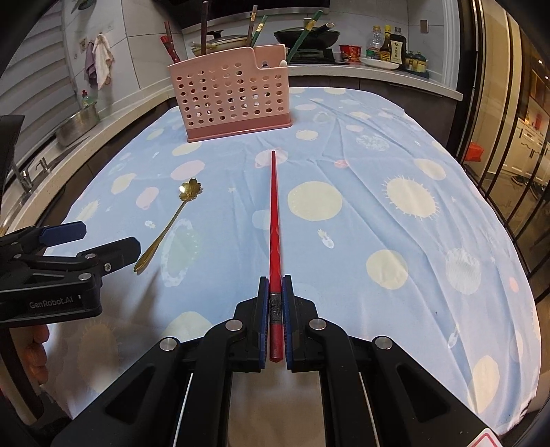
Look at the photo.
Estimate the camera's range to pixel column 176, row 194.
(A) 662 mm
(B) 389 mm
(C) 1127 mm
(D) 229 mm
(D) 229 mm

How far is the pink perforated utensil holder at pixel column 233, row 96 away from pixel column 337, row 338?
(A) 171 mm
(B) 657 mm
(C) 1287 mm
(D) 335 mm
(D) 335 mm

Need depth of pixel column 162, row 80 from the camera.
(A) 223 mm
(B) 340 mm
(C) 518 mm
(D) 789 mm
(D) 789 mm

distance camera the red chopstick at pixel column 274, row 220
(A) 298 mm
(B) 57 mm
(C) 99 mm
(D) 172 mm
(D) 172 mm

